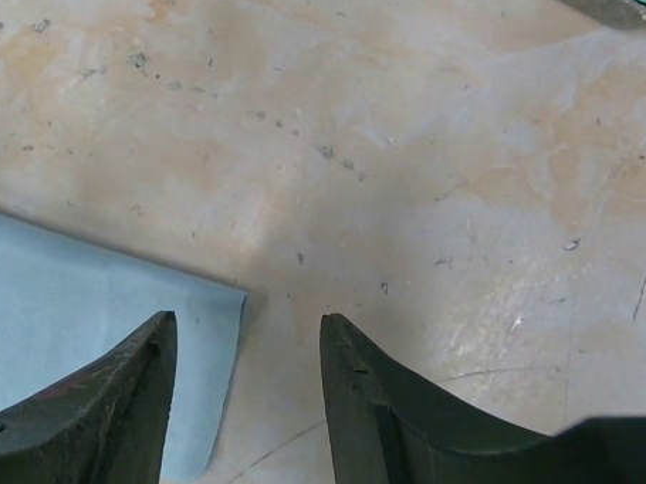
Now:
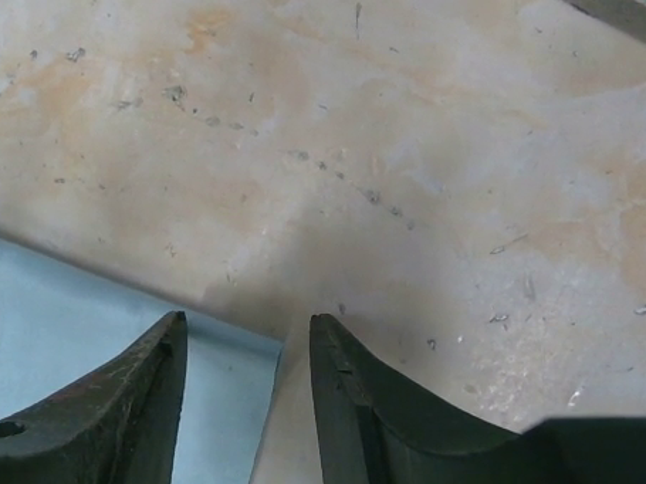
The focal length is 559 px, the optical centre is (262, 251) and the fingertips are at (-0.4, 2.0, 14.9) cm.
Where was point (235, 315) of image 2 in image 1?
[200, 269]
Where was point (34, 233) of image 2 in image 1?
[4, 199]
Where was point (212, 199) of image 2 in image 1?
[176, 159]
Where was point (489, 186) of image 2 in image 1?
[431, 138]
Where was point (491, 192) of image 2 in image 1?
[434, 143]
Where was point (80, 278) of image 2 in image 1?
[50, 241]
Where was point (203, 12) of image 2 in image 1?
out of view
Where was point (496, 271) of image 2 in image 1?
[440, 216]
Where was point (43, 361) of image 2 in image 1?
[16, 324]
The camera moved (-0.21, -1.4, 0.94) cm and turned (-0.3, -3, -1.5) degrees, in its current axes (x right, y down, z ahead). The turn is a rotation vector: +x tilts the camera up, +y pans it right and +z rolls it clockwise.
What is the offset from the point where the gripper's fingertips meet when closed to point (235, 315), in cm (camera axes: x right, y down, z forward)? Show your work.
Same point in image 1: (200, 269)
Lens distortion: small
Corrected for the turn = (200, 269) rotated by (0.3, 3, 1.5) degrees = (229, 265)
Parallax in y = 265 - 315 = -50 px
Pixels from centre = 265 - 251 = 14 px
Depth = (focal length * move down - pixels from centre * move ahead) / parallax = (559 * (-1.4) - 14 * 0.94) / (-50) = (-782.6 - 13.16) / (-50) = -795.76 / (-50) = 15.9 cm
Right of the camera = (x - centre x) * depth / focal length = (235 - 262) * 15.9 / 559 = -0.8 cm
Down from the camera = (y - centre y) * depth / focal length = (315 - 251) * 15.9 / 559 = 1.8 cm
Offset = (right, down, depth) - fingertips = (-0.8, 1.8, 15.9) - (-0.4, 2.0, 14.9) = (-0.4, -0.2, 1.0) cm
Would the fingertips close on that exact spot? maybe
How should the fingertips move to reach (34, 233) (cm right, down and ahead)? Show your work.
Same point in image 1: (4, 199)
Lens distortion: small
Corrected for the turn = (4, 199) rotated by (0.3, 3, 1.5) degrees = (40, 191)
Parallax in y = 191 - 233 = -42 px
Pixels from centre = 191 - 251 = -60 px
Depth = (focal length * move down - pixels from centre * move ahead) / parallax = (559 * (-1.4) - (-60) * 0.94) / (-42) = (-782.6 - (-56.4)) / (-42) = -726.2 / (-42) = 17.3 cm
Right of the camera = (x - centre x) * depth / focal length = (34 - 262) * 17.3 / 559 = -7.1 cm
Down from the camera = (y - centre y) * depth / focal length = (233 - 251) * 17.3 / 559 = -0.6 cm
Offset = (right, down, depth) - fingertips = (-7.1, -0.6, 17.3) - (-0.4, 2.0, 14.9) = (-6.7, -2.6, 2.4) cm
Would the fingertips close on that exact spot? no
